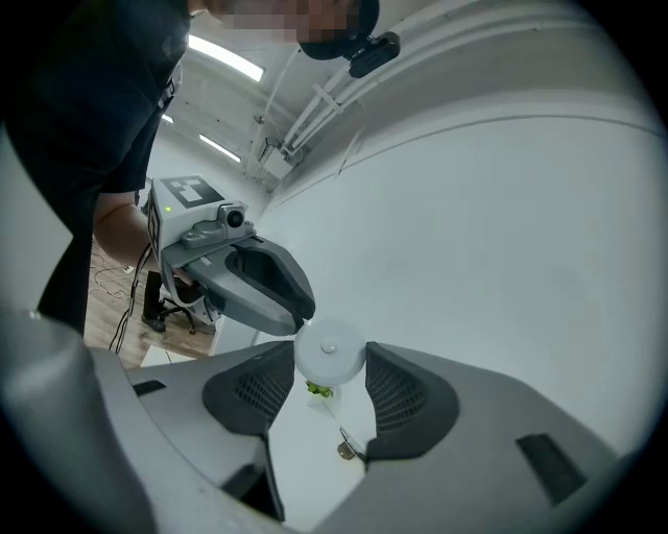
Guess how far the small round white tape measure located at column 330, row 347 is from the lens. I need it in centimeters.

10.6 centimeters

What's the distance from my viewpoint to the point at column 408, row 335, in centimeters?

41.7 centimeters

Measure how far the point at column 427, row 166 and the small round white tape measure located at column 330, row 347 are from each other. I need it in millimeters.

1015 millimeters

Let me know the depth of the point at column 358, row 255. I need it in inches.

30.9 inches

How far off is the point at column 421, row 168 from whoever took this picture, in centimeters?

75.1 centimeters

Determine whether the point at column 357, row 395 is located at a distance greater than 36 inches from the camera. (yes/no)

No

